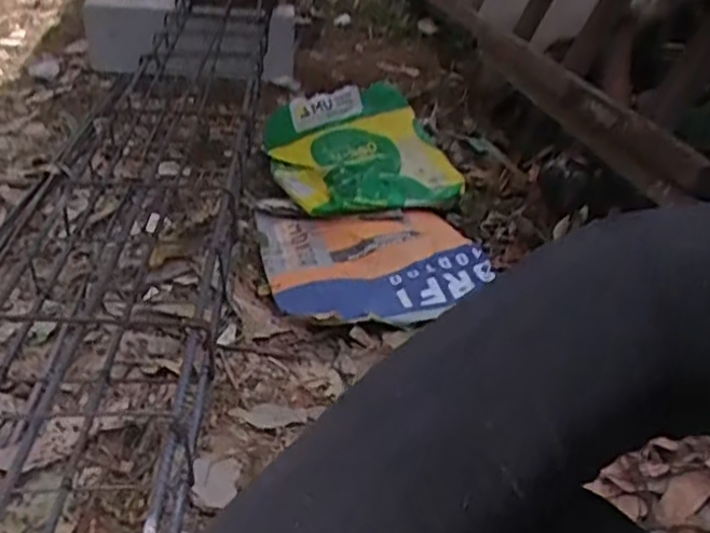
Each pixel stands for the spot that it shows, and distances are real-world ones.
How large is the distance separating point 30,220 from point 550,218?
890mm

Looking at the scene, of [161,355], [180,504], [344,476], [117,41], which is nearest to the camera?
[344,476]

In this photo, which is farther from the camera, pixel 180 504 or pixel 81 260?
pixel 81 260

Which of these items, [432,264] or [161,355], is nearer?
[161,355]

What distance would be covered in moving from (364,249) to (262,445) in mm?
440

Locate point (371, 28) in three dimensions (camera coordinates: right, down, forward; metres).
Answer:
(0.045, -0.639, 1.925)

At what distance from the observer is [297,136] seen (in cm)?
146.6

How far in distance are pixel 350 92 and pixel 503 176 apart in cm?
38.2

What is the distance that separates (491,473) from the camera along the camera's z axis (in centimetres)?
22.8

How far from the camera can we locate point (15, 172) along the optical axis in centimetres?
138.7

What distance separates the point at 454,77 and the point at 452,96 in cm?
4.7

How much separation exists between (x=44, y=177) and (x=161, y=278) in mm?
368

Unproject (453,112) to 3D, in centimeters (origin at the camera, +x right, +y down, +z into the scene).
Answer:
(20.9, -32.6, 152.0)

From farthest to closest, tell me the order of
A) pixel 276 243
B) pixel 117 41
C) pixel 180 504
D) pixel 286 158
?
pixel 117 41, pixel 286 158, pixel 276 243, pixel 180 504

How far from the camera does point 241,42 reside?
1.447m

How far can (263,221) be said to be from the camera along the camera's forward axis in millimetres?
1326

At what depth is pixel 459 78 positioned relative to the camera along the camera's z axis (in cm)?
147.3

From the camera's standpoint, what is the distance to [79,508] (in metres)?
0.827

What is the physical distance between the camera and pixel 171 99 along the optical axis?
59.69 inches

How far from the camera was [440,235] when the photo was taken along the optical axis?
126.5 centimetres

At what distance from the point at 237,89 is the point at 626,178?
812 mm

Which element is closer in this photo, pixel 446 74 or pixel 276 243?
pixel 276 243

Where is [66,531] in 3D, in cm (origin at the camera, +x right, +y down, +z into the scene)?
(-32.4, 29.7, 80.4)
